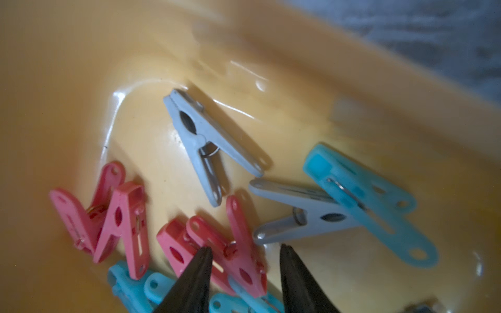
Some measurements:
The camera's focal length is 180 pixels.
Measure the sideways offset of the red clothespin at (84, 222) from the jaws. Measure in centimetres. left by 8.4cm
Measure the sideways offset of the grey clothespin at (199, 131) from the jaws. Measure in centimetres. left by 2.3cm
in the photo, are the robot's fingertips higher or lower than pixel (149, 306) higher
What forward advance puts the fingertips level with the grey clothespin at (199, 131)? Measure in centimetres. 1.4cm
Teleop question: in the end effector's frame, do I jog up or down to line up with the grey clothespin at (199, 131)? up
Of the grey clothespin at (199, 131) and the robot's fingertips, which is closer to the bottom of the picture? the robot's fingertips
